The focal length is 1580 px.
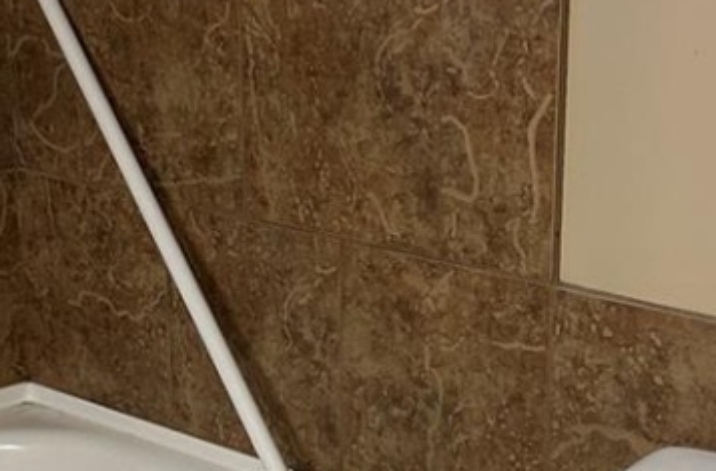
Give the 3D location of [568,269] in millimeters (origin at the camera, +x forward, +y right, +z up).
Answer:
(1772, 238, -38)

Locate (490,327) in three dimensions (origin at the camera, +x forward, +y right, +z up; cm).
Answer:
(185, 16, -11)

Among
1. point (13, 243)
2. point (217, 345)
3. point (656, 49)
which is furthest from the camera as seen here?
point (13, 243)

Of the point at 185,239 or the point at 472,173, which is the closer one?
the point at 472,173

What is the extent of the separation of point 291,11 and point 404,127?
8.8 inches

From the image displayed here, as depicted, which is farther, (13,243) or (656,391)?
(13,243)

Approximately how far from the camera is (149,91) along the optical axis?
2.19 meters

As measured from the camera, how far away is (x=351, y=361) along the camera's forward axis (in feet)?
6.60

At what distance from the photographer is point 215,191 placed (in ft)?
7.04

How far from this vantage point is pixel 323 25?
1.95 meters

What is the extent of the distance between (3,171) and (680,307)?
117cm

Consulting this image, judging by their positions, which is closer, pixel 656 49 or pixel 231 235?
pixel 656 49

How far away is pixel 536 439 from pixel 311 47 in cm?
56

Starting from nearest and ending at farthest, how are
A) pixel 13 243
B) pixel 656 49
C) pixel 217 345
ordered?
pixel 656 49
pixel 217 345
pixel 13 243

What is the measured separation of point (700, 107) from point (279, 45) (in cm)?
60

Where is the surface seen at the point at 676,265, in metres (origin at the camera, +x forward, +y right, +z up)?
(1.68, 0.34, -0.03)

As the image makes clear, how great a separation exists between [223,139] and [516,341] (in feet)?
1.72

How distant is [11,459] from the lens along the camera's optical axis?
2.31 meters

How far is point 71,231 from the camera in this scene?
237 cm

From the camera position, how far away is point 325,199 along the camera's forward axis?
2.00m

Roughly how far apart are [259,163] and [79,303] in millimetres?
477

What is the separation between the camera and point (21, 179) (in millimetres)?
2438

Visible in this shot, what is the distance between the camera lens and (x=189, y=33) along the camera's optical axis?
2.12 meters
